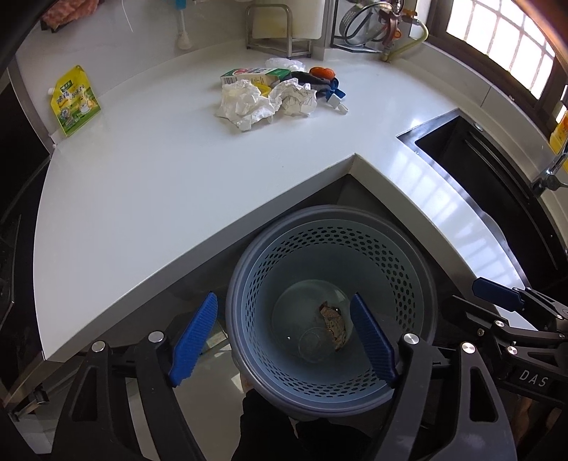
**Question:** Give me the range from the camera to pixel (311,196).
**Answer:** About 26.7 cm

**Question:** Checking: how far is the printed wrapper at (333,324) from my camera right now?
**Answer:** About 44.2 cm

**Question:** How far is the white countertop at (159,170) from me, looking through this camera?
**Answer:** About 22.7 cm

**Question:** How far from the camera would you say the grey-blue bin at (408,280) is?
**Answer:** About 27.3 cm

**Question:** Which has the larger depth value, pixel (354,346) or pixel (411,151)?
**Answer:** Pixel (354,346)

